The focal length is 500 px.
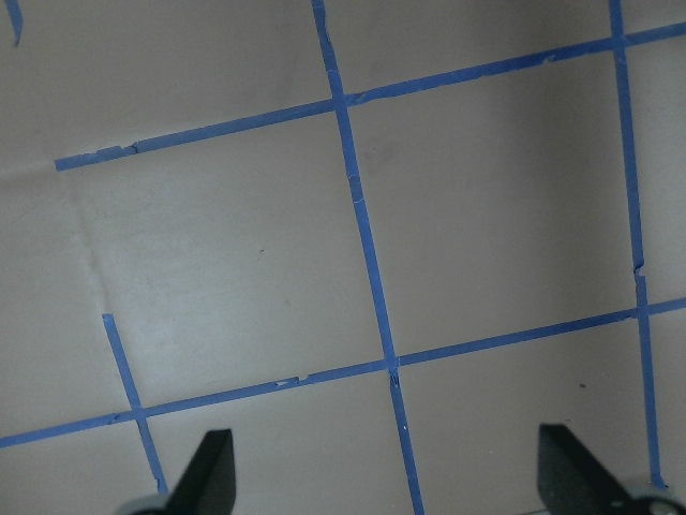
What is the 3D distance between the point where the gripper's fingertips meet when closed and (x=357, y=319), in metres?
0.294

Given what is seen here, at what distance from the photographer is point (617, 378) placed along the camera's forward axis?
0.471 metres

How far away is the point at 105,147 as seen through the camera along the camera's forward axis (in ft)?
1.373

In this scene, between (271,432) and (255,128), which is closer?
(255,128)

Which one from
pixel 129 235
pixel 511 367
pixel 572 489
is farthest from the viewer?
pixel 511 367

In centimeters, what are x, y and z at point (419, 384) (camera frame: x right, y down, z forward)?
(6.6, 12.3, 46.8)

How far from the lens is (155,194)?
0.427m

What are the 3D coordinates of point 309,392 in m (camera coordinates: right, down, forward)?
(-0.038, 0.130, 0.467)

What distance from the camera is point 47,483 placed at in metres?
0.483

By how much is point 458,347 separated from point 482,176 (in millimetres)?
157

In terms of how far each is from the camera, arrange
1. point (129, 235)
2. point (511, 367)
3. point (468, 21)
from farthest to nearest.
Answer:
point (511, 367) → point (129, 235) → point (468, 21)

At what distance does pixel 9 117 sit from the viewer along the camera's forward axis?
1.352 ft

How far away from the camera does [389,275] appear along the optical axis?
0.446 metres

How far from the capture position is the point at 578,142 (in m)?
0.424

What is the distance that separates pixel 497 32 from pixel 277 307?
0.983 feet

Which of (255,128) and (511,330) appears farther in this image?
(511,330)

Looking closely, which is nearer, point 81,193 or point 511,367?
point 81,193

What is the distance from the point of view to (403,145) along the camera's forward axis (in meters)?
0.422

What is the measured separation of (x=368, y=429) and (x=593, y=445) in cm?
22.2

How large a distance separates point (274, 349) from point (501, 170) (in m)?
0.258

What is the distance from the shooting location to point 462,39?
1.331 ft

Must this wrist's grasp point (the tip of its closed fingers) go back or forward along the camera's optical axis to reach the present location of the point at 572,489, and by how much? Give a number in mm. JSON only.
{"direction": "back", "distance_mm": 37}

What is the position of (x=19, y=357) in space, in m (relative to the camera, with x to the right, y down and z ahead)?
(-0.304, 0.096, 0.455)

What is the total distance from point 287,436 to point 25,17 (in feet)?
1.397

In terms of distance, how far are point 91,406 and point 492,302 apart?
387 mm

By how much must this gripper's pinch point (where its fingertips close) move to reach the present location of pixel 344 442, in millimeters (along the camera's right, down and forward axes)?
(-15, 122, 320)

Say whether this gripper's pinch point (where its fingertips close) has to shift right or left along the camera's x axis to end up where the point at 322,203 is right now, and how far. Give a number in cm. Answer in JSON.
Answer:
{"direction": "left", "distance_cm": 3.4}
